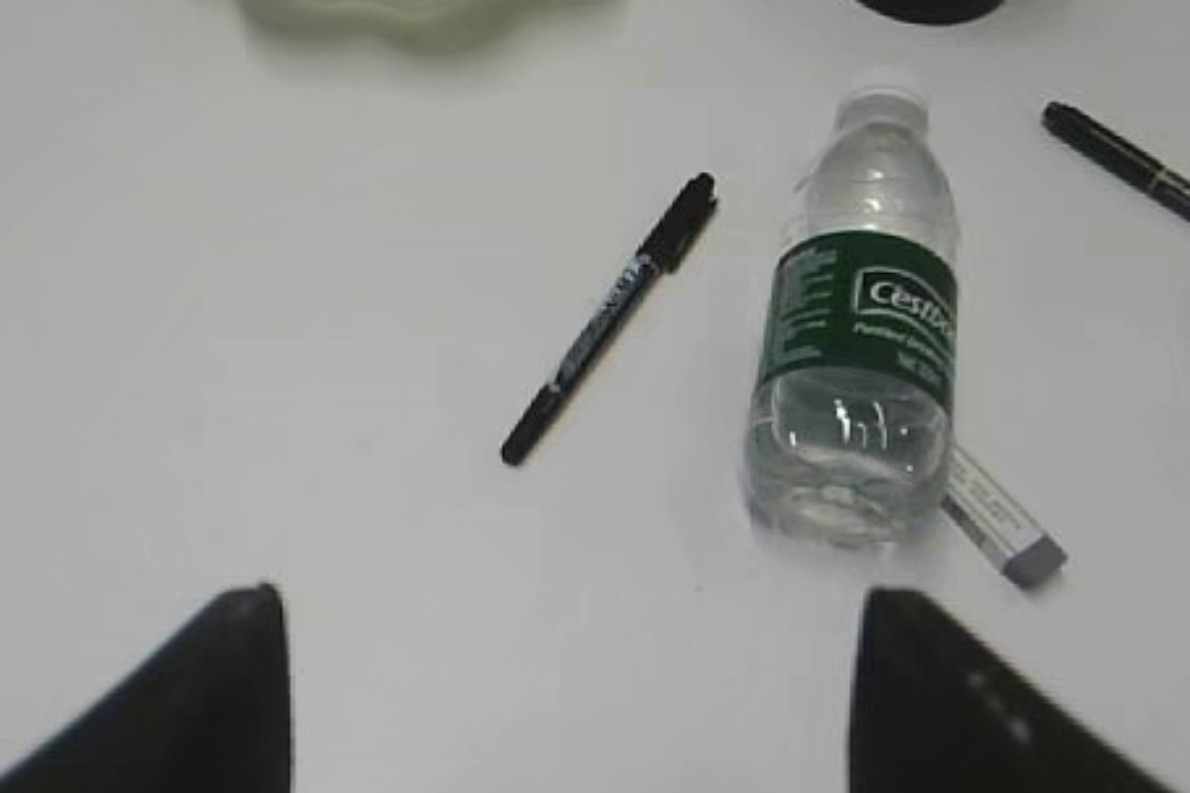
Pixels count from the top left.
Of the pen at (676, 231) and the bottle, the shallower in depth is the bottle.
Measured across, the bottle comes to 2.1 inches.
